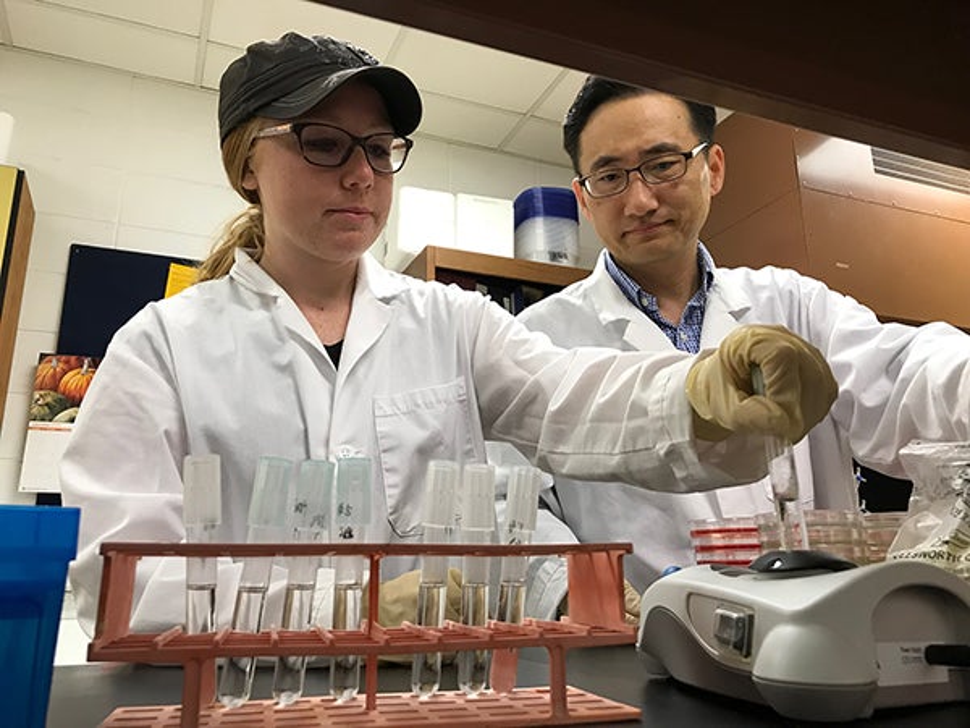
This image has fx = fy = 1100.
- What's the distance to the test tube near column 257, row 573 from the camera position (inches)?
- I'd estimate 27.3 inches.
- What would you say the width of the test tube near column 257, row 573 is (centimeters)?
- 1.5 centimeters, roughly.
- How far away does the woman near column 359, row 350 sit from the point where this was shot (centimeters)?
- About 113.8 centimeters.
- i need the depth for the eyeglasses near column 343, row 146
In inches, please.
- 42.0 inches or so.
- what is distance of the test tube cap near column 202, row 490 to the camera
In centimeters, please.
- Roughly 69.4 centimeters from the viewpoint.
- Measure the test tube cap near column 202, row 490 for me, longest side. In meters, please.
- Maybe 0.044 meters.
